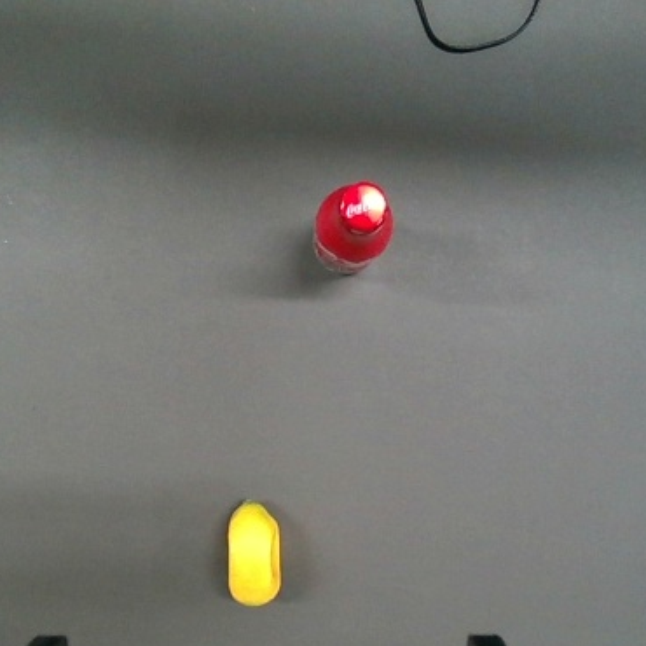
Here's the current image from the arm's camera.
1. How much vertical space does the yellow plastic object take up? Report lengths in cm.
It stands 4.7 cm high.
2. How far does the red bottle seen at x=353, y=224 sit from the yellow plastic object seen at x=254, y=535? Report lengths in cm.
They're about 27.1 cm apart.
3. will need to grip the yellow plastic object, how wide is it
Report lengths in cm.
Close to 4.0 cm.
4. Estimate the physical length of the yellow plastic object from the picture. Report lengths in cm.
Somewhere around 8.3 cm.
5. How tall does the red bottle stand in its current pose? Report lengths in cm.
It stands 17.7 cm high.
